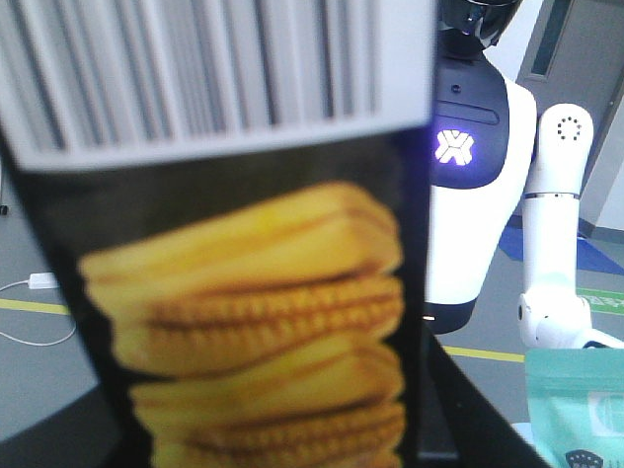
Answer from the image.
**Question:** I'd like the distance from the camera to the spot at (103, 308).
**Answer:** 2.3 inches

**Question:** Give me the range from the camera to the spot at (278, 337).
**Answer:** 2.3 inches

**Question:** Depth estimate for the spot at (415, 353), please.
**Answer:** 2.7 inches

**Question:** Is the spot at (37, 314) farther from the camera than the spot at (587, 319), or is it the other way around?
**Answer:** the spot at (37, 314)

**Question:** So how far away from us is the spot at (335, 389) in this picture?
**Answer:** 2.5 inches

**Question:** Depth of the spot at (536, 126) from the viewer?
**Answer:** 30.7 inches

